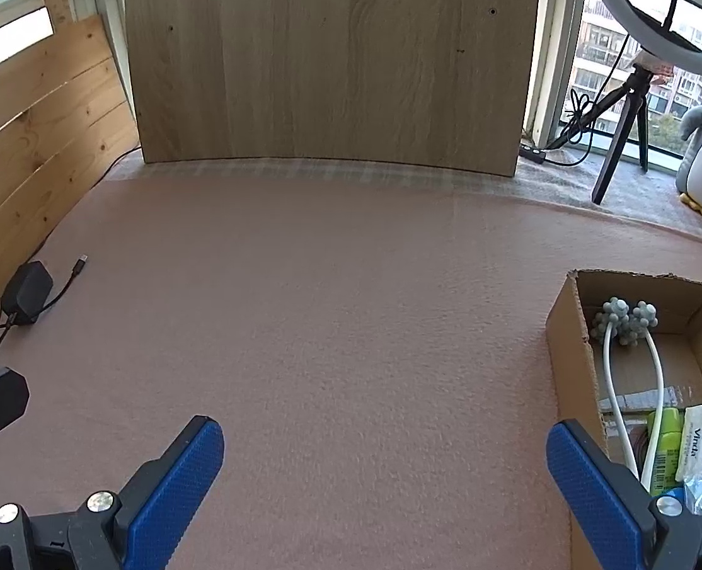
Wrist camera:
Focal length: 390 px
Prompt: Where in the image can you see the tripod?
Response: (629,117)

Prompt: Locate the long cardboard box and estimate the distance from the camera (m).
Response: (571,351), 0.222m

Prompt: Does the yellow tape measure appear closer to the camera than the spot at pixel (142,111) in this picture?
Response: not in frame

